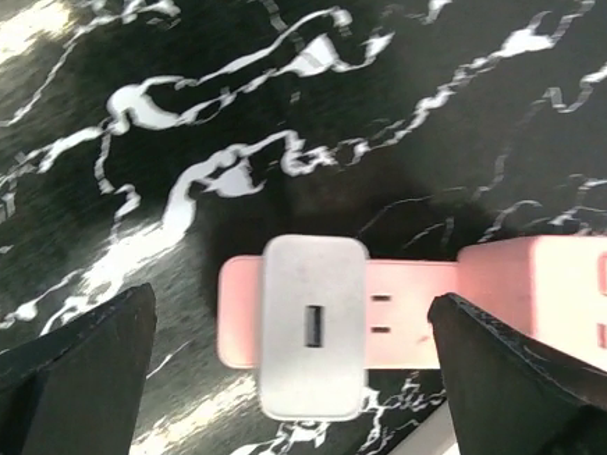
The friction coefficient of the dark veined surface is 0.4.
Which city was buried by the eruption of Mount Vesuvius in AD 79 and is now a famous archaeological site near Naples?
Pompeii.

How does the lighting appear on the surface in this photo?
Bright light is reflected in glossy patches towards the left side of the surface.

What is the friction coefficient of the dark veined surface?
It is 0.4.

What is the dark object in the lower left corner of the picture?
It appears to be one of the gripper's black fingers.

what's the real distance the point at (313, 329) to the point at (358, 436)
approximately 15.1 cm

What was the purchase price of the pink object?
The photo cannot show that.

